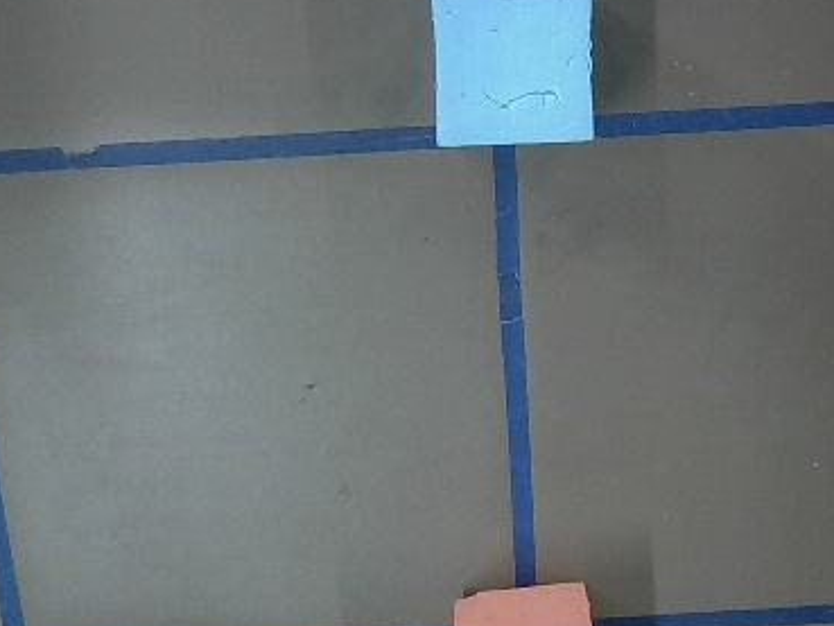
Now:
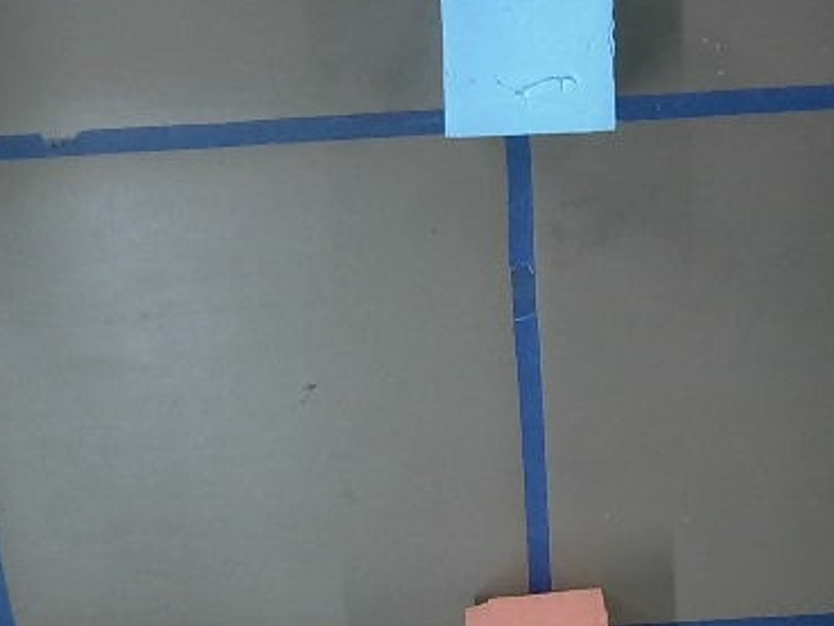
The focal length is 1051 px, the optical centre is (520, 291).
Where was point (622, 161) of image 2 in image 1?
[602, 175]
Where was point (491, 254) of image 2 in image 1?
[480, 261]
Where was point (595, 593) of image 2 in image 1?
[578, 586]
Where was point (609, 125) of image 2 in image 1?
[587, 136]
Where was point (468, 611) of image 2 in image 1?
[457, 603]
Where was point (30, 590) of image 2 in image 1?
[38, 585]
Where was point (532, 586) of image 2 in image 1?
[518, 579]
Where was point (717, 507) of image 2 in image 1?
[693, 503]
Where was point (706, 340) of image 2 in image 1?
[681, 342]
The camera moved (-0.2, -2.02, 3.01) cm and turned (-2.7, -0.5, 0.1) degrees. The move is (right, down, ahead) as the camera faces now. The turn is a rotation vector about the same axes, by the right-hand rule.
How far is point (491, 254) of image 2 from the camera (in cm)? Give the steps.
In image 1: (480, 261)
Lens distortion: small
Without the rotation = (480, 261) rotated by (2.7, 0.5, -0.1) degrees = (489, 211)
Shift in y = 211 - 254 = -43 px
Pixels from centre = 211 - 291 = -80 px
Depth = (focal length * move down - pixels from centre * move ahead) / shift = (1051 * (-2.02) - (-80) * 3.01) / (-43) = (-2123.02 - (-240.8)) / (-43) = -1882.22 / (-43) = 43.8 cm
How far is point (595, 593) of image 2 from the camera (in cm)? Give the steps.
In image 1: (578, 586)
Lens distortion: small
Without the rotation = (578, 586) rotated by (2.7, 0.5, -0.1) degrees = (587, 533)
Shift in y = 533 - 593 = -60 px
Pixels from centre = 533 - 291 = 242 px
Depth = (focal length * move down - pixels from centre * move ahead) / shift = (1051 * (-2.02) - 242 * 3.01) / (-60) = (-2123.02 - 728.42) / (-60) = -2851.44 / (-60) = 47.5 cm
